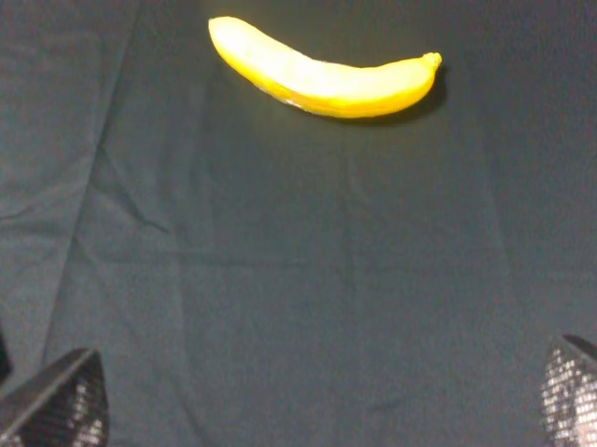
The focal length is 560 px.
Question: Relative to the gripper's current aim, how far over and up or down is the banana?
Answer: 16 mm to the right; 18 mm up

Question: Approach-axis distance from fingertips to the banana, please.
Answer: 336 mm

